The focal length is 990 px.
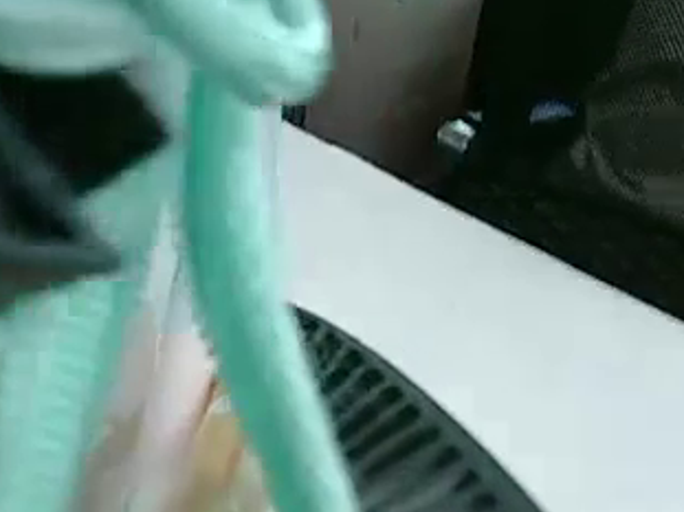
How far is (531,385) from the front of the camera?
1.391ft

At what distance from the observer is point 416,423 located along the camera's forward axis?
106 mm

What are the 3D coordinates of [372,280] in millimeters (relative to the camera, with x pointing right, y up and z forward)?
(14, -11, 458)

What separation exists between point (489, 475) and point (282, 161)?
0.445 metres

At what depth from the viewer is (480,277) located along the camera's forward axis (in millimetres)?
485

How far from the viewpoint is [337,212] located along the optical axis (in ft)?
1.656

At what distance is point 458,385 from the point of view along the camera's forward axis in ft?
1.348

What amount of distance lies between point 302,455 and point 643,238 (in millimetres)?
600

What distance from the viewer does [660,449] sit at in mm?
412

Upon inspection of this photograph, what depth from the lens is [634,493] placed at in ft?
1.264

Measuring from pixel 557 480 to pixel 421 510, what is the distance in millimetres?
301

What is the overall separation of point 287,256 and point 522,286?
11.6 centimetres

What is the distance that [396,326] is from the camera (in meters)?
0.435

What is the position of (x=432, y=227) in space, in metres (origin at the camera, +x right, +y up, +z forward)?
(0.046, 0.015, 0.515)

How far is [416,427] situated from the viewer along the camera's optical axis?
106mm

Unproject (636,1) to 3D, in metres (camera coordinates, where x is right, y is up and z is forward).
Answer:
(0.172, 0.150, 0.590)
